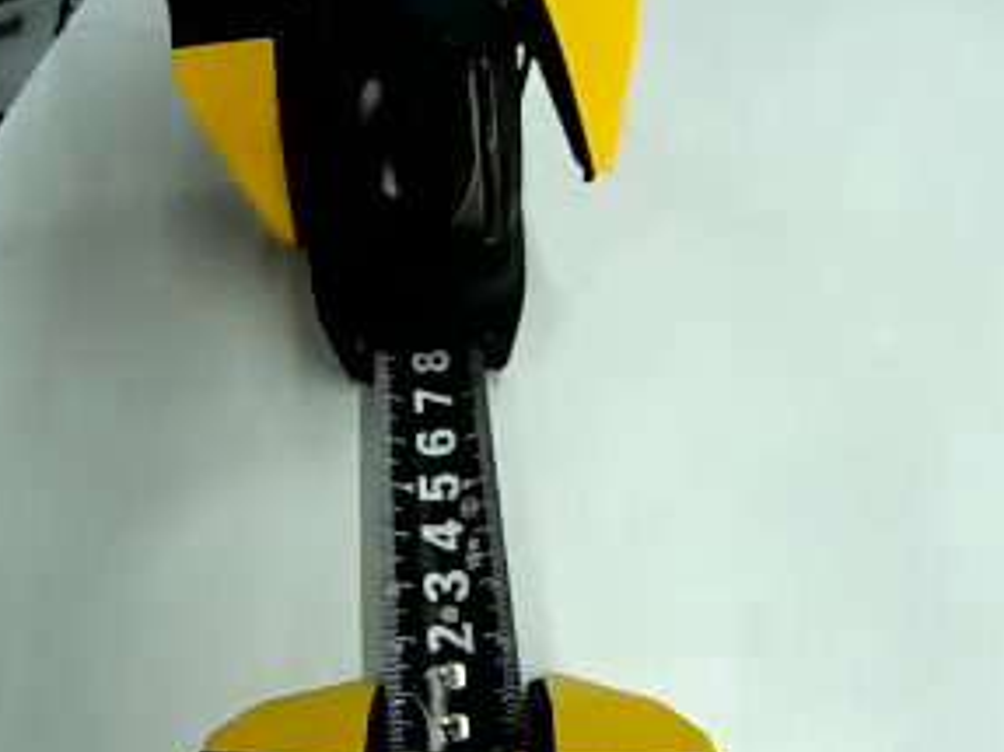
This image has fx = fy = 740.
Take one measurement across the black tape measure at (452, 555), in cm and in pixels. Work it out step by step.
Actual span: about 2.3 cm
Edges: (375, 565), (500, 550)
Span in the image = sqrt((500 - 375)^2 + (565 - 550)^2) = 126 px
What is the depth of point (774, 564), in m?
0.140
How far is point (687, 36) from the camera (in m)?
0.264
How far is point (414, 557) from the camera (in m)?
0.131
